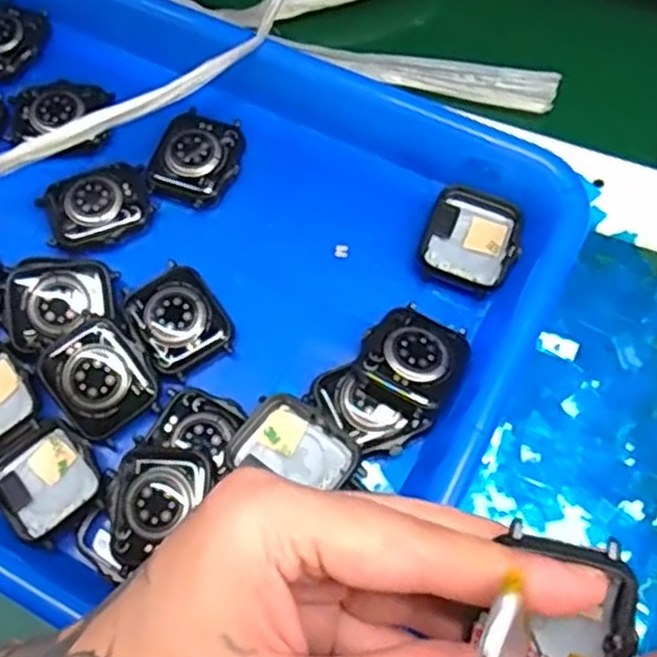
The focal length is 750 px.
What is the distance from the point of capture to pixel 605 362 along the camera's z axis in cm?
31.1

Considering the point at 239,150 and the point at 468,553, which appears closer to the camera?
the point at 468,553

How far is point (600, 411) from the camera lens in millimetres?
303

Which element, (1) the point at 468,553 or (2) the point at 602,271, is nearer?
(1) the point at 468,553

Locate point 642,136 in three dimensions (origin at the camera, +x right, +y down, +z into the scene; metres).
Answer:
(0.222, -0.137, 0.553)

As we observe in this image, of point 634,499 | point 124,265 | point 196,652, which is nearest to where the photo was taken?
point 196,652

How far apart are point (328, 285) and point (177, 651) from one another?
7.10 inches

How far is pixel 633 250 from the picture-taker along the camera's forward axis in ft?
1.088

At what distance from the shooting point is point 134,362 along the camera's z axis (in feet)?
0.952

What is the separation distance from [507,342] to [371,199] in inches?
3.66

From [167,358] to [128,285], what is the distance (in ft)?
0.129

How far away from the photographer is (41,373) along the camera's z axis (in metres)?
0.287

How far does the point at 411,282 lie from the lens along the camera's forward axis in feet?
1.040

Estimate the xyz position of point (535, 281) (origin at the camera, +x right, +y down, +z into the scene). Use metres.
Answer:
(0.080, -0.018, 0.297)

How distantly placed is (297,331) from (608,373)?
12.6 centimetres

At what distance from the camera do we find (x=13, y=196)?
0.320 m

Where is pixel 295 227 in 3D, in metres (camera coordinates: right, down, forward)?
(-0.015, -0.045, 0.332)

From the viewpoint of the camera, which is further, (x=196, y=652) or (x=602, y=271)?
(x=602, y=271)

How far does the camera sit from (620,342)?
315mm

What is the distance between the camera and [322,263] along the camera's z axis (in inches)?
12.79

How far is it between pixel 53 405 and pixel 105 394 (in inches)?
0.88

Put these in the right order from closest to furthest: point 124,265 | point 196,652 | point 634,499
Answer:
point 196,652
point 634,499
point 124,265

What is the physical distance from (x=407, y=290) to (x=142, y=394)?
0.382 feet
